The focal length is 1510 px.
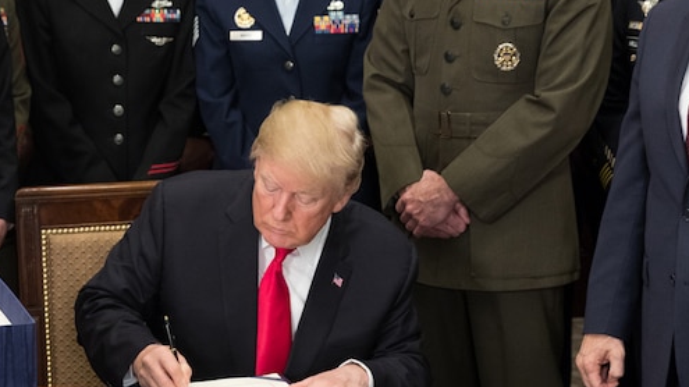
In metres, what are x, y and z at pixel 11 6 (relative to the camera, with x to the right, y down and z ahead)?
(-0.90, -0.51, 4.07)

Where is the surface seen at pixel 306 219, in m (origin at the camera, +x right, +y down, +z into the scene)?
(-0.06, 0.04, 2.61)

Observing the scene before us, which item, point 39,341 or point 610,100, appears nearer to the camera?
point 39,341

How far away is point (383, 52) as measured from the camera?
3555mm

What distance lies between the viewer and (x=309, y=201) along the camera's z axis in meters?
2.59

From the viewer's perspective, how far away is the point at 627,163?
280 centimetres

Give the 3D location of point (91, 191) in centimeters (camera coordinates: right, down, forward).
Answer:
(-50, 0, 297)

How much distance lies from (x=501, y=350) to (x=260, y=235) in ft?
3.10

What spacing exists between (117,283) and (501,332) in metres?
1.08

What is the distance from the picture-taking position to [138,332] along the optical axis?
2569mm

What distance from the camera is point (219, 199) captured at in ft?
8.99

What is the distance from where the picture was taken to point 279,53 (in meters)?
3.86

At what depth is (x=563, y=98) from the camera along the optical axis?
10.8ft

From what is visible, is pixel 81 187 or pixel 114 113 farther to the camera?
pixel 114 113

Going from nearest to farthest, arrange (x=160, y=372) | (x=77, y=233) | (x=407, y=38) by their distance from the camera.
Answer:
(x=160, y=372)
(x=77, y=233)
(x=407, y=38)

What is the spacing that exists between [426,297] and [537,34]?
66cm

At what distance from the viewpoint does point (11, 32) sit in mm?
4044

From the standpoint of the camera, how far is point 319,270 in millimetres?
2665

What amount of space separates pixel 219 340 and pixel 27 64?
5.32 feet

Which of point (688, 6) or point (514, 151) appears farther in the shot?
point (514, 151)

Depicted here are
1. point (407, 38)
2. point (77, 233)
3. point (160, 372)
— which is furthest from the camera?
point (407, 38)

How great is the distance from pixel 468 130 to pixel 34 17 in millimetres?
1297

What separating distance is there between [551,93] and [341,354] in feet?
3.13
